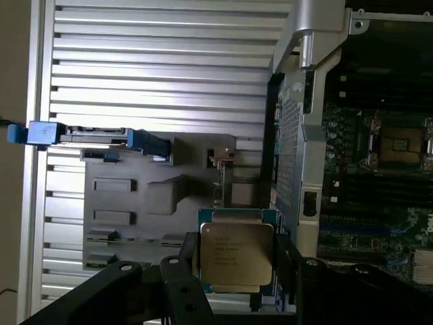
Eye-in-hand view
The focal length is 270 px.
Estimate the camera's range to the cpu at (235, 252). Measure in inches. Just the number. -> 5.5
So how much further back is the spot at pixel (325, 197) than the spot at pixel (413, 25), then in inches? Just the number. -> 5.7
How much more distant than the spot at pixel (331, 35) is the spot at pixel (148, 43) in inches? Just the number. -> 6.8
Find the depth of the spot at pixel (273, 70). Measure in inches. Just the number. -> 12.5
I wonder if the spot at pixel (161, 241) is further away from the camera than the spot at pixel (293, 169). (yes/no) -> Yes
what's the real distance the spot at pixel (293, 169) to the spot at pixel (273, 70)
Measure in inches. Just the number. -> 5.5
